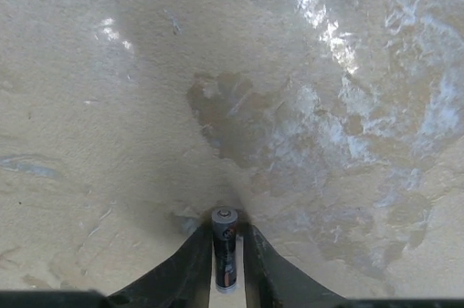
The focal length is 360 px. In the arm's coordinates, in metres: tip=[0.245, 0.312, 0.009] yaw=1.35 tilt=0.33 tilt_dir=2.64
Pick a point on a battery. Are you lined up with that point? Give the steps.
Battery: pixel (224, 217)
Spot straight below the gripper: (224, 231)
Offset right in the picture ~ 0.000 m
Offset up in the picture ~ 0.010 m
Picture right, in the arm's axes = (cos(yaw), sin(yaw)) = (cos(1.35), sin(1.35)) = (0.219, 0.976)
Picture up, in the arm's axes = (-sin(yaw), cos(yaw)) = (-0.976, 0.219)
Move = offset right * picture right + offset up * picture up = 0.000 * (0.219, 0.976) + 0.010 * (-0.976, 0.219) = (-0.010, 0.002) m
New position = tip + move = (0.245, 0.312) + (-0.010, 0.002) = (0.235, 0.314) m
Length of the move = sqrt((-0.010)**2 + 0.002**2) = 0.010 m
Lined up (within 0.02 m)? 0.010 < 0.02, so yes
